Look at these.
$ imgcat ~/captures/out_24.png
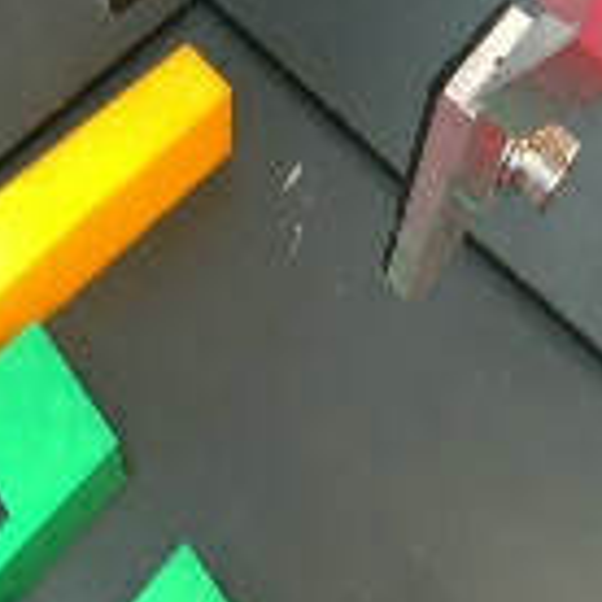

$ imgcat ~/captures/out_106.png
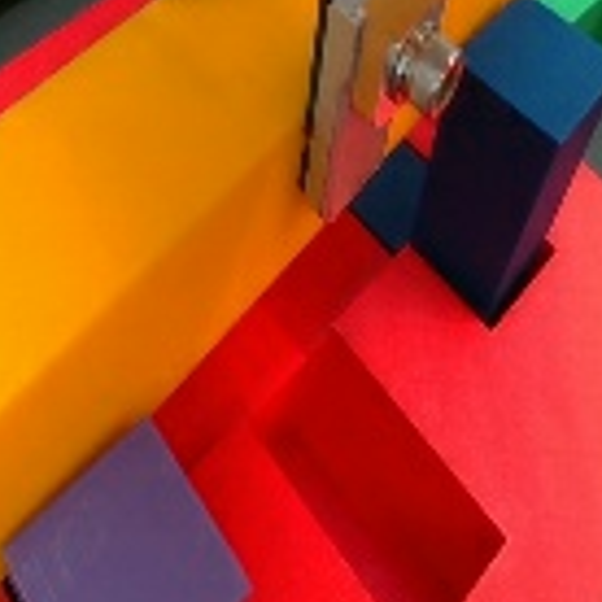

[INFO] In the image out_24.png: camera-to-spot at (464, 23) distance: 361 mm.
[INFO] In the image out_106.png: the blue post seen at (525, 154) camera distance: 166 mm.
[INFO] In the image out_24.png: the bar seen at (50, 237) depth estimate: 302 mm.
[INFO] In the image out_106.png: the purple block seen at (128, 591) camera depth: 110 mm.
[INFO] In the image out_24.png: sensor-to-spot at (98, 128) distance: 332 mm.
